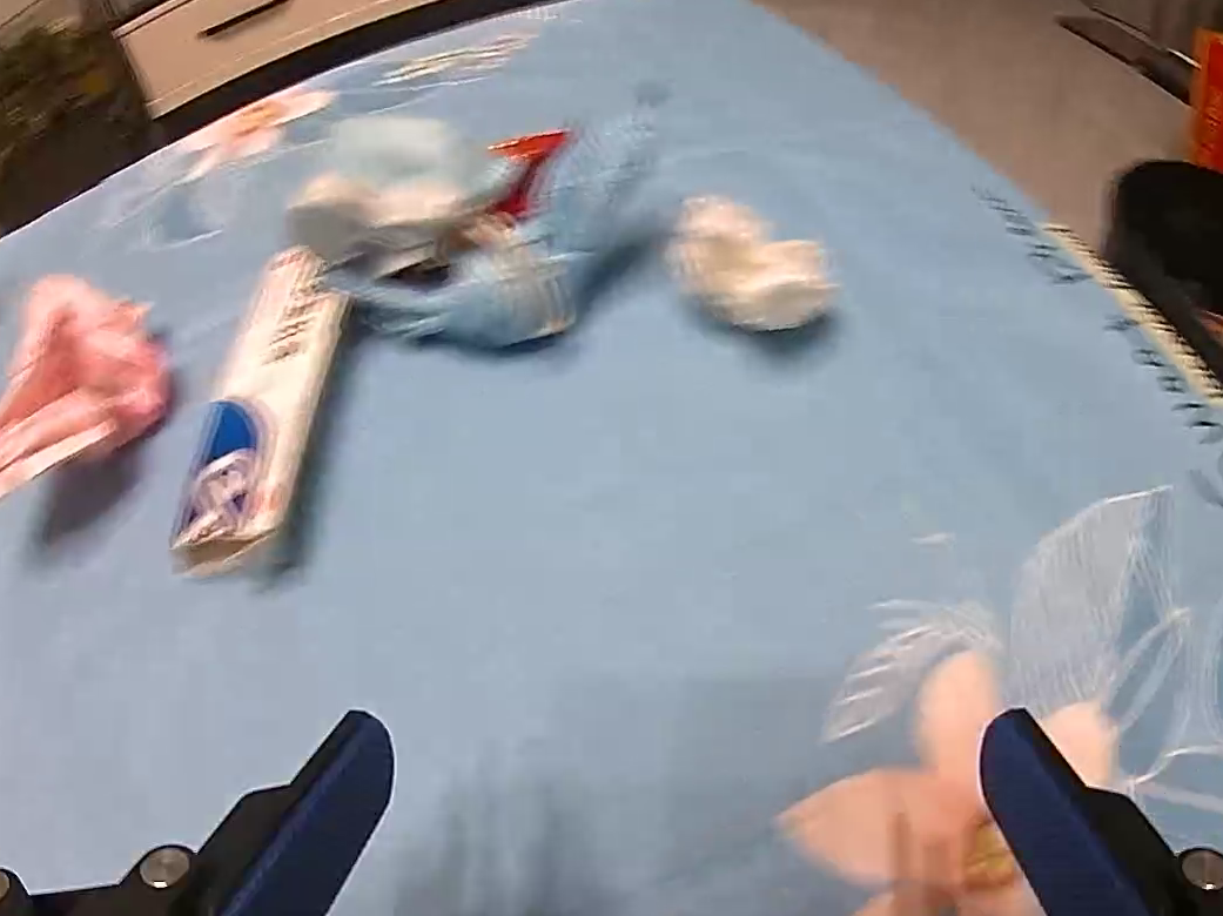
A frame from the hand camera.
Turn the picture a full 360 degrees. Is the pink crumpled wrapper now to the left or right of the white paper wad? left
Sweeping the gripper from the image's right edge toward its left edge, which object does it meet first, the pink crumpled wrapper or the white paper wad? the white paper wad
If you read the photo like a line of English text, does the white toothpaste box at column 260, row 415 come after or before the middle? before
